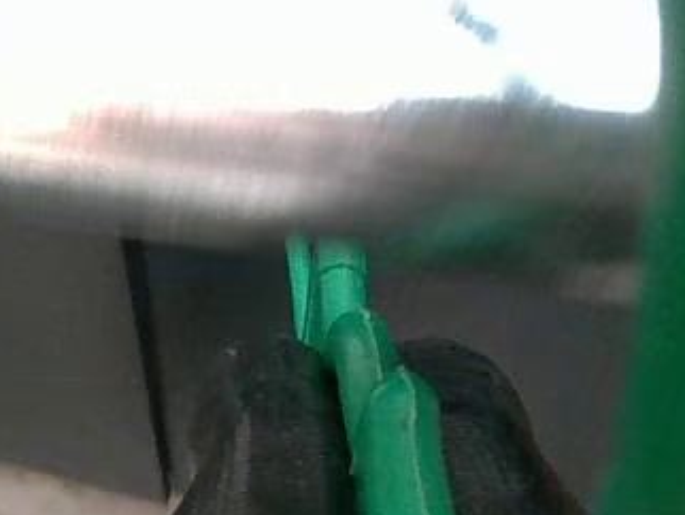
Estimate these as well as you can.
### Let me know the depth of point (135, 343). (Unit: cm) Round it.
About 61 cm

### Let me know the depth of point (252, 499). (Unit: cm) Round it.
About 6 cm

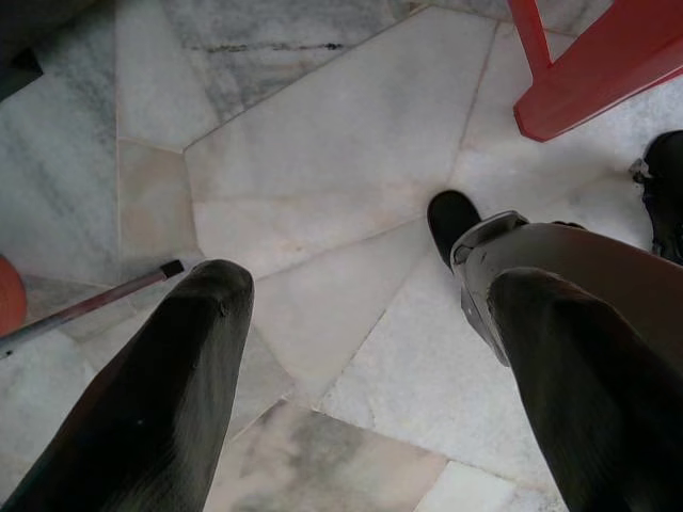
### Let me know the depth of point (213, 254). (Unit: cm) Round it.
About 68 cm

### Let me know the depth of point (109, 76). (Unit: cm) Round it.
About 65 cm

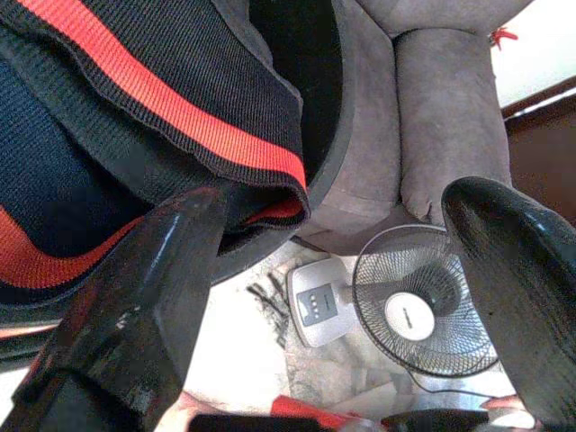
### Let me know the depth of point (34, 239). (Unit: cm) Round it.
About 11 cm

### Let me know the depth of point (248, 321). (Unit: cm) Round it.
About 94 cm

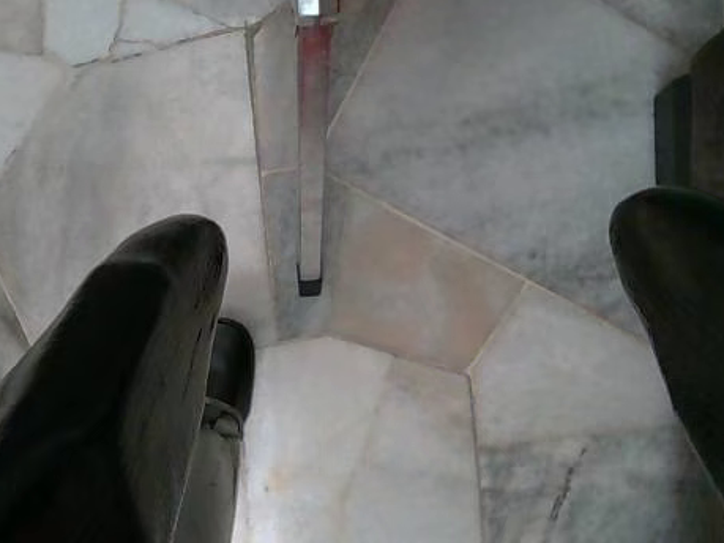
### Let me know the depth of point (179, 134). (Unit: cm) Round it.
About 61 cm

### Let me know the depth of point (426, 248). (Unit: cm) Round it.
About 65 cm

